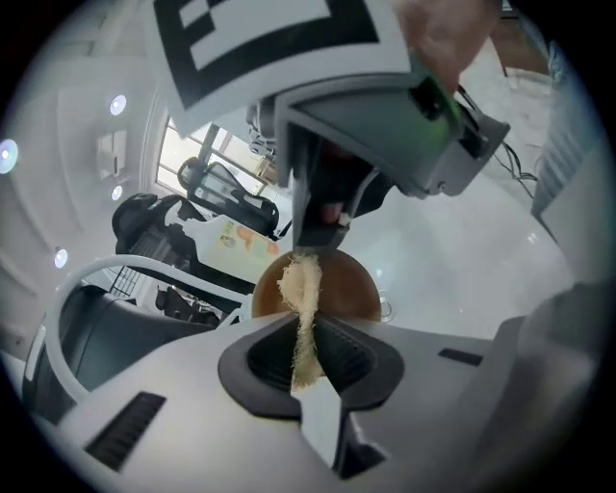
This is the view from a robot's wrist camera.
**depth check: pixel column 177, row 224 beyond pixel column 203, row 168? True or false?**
False.

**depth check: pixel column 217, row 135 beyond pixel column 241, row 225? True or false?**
True.

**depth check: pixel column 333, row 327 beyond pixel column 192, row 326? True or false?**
False.

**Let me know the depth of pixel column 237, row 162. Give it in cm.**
407.4

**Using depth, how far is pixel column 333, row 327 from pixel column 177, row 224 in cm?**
31.7

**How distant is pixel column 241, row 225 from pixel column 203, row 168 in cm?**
97.5

